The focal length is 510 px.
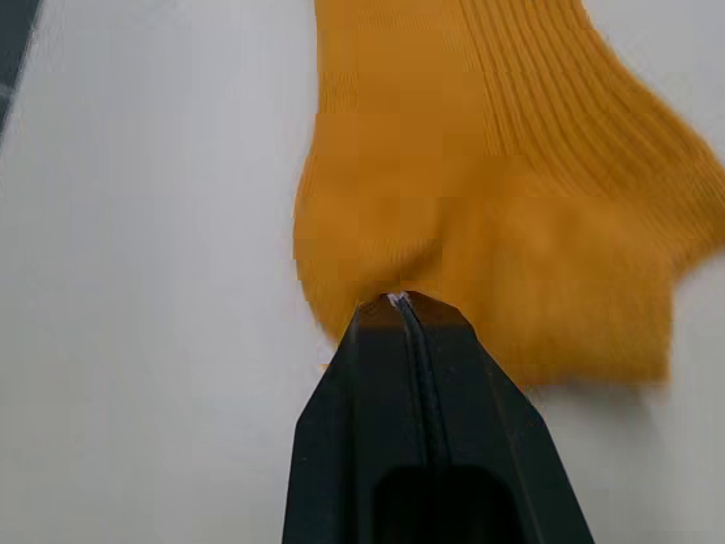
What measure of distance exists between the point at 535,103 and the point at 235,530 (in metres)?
0.111

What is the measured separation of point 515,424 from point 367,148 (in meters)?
0.073

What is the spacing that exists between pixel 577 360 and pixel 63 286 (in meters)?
0.103

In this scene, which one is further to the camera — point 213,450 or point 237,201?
point 237,201

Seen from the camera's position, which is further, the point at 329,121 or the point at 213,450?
the point at 329,121

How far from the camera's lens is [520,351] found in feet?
0.298

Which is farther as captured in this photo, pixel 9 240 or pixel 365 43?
pixel 365 43

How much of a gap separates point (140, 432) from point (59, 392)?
0.062 feet

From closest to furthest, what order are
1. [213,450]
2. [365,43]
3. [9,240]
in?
1. [213,450]
2. [9,240]
3. [365,43]

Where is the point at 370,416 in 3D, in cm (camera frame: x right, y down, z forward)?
(0.1, 1.7, 6.1)

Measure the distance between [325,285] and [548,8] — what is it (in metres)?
0.100

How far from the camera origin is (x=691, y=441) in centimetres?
8.8

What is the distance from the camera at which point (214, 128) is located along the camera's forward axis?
4.90 inches

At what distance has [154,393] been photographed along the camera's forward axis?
9.6cm

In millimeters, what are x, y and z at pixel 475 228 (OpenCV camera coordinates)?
(23, -9, 106)

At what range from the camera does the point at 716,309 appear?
0.097 meters

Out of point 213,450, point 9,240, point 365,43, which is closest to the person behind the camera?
point 213,450

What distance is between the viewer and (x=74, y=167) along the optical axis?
121 millimetres

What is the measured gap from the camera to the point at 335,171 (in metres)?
0.115

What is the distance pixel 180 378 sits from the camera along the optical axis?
0.097 m

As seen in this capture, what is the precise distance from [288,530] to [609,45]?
5.49 inches

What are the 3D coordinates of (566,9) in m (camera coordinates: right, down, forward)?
(0.055, -0.071, 0.136)

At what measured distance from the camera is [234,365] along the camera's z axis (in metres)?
0.098
